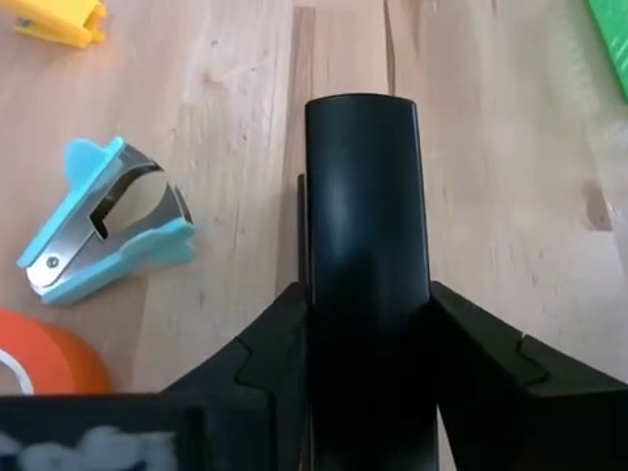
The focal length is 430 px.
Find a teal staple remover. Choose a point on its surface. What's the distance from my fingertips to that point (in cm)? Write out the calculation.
Where the fingertips would meet: at (374, 306), depth: about 10.9 cm
Teal staple remover: at (79, 257), depth: about 13.3 cm
Ahead = object depth - fingertip depth = 13.3 - 10.9 = 2.4 cm
Right of the fingertips: about -9.0 cm
Down from the fingertips: about -1.1 cm
Total distance = sqrt(ahead^2 + right^2 + down^2) = sqrt(2.4^2 + (-9.0)^2 + (-1.1)^2) = 9.4 cm
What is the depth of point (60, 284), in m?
0.132
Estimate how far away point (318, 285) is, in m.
0.097
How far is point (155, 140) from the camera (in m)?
0.167
